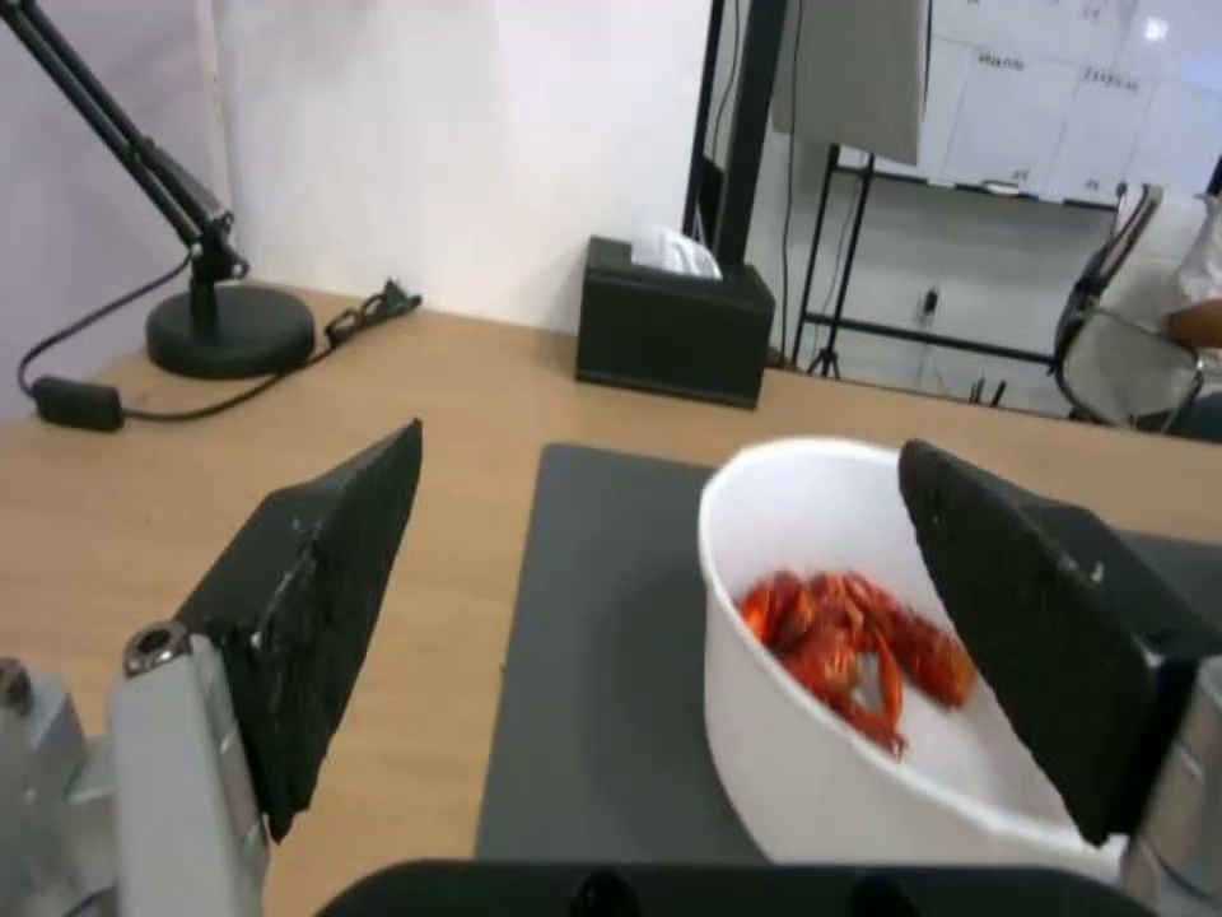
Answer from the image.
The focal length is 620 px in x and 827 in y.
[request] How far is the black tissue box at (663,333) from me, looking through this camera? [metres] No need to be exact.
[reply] about 0.66 m
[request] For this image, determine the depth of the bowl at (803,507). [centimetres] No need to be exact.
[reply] about 40 cm
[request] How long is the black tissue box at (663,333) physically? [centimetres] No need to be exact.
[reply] about 20 cm
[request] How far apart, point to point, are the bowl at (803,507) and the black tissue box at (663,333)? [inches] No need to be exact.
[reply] about 11 in
